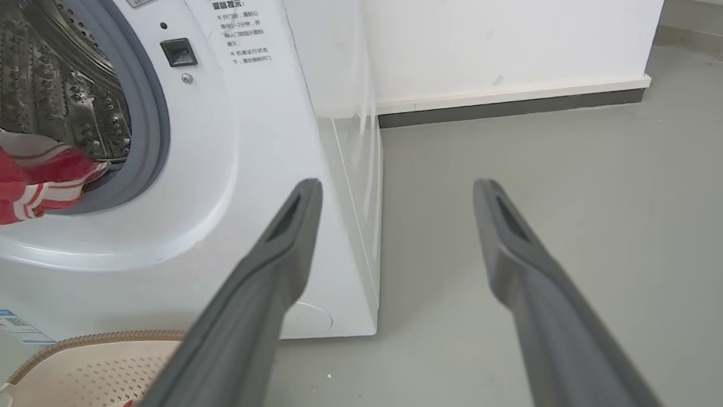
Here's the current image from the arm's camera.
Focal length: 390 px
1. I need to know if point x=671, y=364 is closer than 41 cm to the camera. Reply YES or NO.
NO
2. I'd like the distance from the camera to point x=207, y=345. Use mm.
Around 69 mm
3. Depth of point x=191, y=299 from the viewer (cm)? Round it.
Around 55 cm
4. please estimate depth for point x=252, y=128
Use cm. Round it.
Around 34 cm
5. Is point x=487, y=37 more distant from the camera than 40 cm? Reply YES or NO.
YES
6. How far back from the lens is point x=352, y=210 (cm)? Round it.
Around 48 cm
